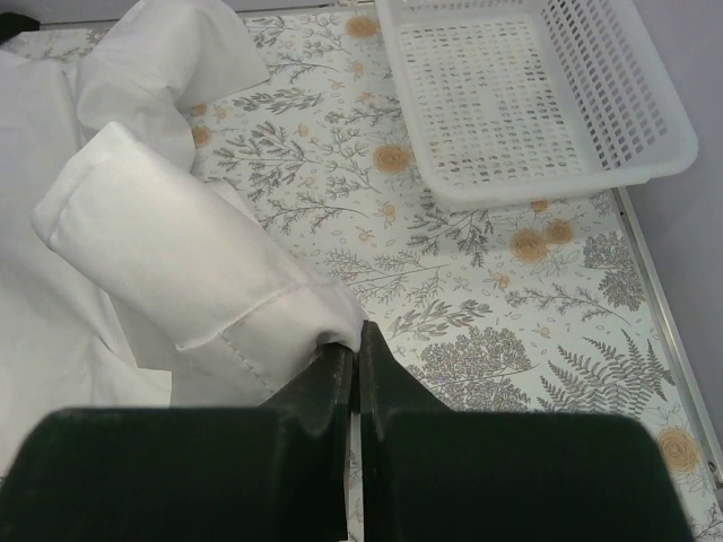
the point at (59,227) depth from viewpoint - 11.1 cm
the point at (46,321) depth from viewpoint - 43.0 cm
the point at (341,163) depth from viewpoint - 50.4 cm
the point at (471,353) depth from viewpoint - 43.9 cm
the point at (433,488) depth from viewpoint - 3.0 cm
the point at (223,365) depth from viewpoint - 11.3 cm
